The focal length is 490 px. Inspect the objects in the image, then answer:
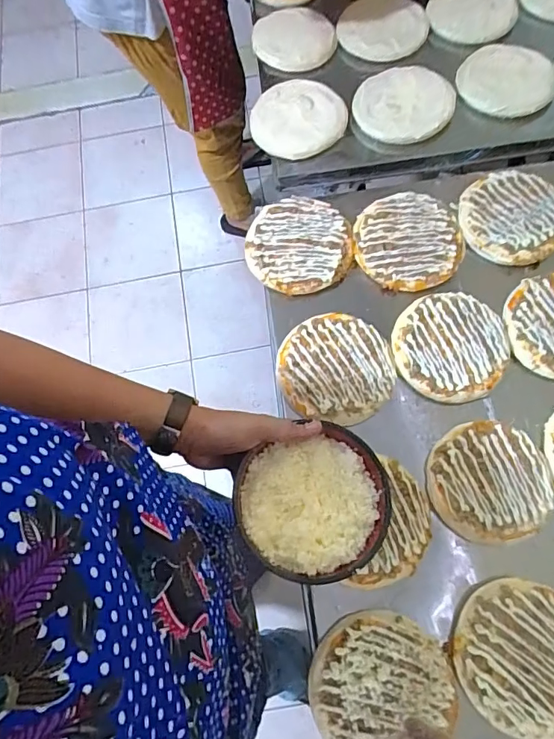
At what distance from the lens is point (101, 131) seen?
1.92 metres

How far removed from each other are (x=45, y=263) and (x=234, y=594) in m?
1.57

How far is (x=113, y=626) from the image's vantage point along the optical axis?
0.20 meters

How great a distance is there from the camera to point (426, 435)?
64.1cm

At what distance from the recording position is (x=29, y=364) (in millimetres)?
410

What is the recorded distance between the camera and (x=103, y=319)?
1.59 meters

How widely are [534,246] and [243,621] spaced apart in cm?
60.7

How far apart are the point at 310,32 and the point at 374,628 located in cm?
95.6

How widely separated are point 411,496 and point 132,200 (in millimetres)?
1575

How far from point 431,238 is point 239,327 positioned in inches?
34.64

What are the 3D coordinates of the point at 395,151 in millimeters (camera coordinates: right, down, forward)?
(190, -350, 778)

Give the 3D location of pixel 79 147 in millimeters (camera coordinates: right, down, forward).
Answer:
(-767, -862, 1885)

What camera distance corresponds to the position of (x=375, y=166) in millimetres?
772

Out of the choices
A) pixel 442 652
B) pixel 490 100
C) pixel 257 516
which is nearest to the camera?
pixel 257 516

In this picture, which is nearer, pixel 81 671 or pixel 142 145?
pixel 81 671

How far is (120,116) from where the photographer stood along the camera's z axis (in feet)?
6.32

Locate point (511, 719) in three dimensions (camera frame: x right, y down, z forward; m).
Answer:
(0.242, 0.361, 0.501)

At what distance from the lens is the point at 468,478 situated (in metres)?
0.58

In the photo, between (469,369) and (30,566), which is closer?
(30,566)

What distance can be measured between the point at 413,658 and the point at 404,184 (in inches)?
26.26

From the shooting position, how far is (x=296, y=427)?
1.474 feet

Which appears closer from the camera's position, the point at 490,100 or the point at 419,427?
the point at 419,427

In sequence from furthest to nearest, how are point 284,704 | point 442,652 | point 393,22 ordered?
1. point 284,704
2. point 393,22
3. point 442,652
